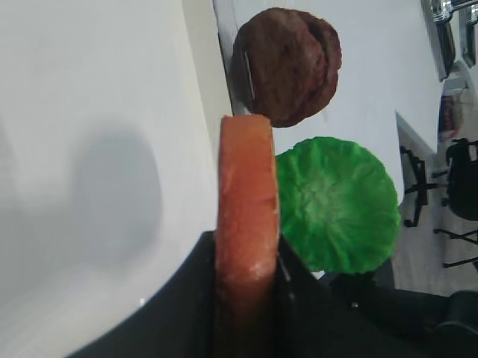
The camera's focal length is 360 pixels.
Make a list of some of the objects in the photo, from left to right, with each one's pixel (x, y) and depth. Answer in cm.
- brown meat patty: [293, 57]; 25.9 cm
- black office chair: [421, 187]; 298.1 cm
- black office chair: [462, 187]; 290.5 cm

